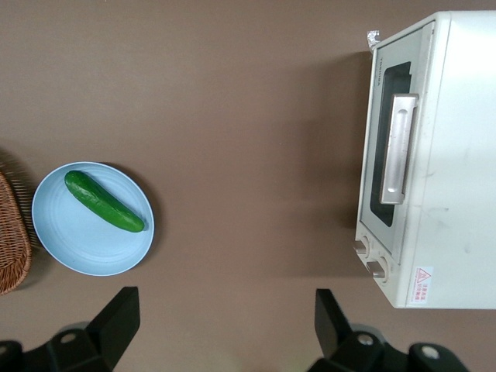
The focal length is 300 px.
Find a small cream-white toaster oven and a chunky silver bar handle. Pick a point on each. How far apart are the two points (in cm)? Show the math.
Small cream-white toaster oven: pixel (453, 148), depth ≈ 33.7 cm
Chunky silver bar handle: pixel (396, 148), depth ≈ 35.4 cm
Difference in the image plane ≈ 5.8 cm
Depth difference = 35.4 − 33.7 = 1.7 cm
Distance = √(difference in the image plane² + depth difference²) = √(5.8² + 1.7²) = 6.0 cm
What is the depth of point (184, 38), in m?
0.496
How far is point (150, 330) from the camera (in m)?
0.637
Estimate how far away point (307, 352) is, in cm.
65.5
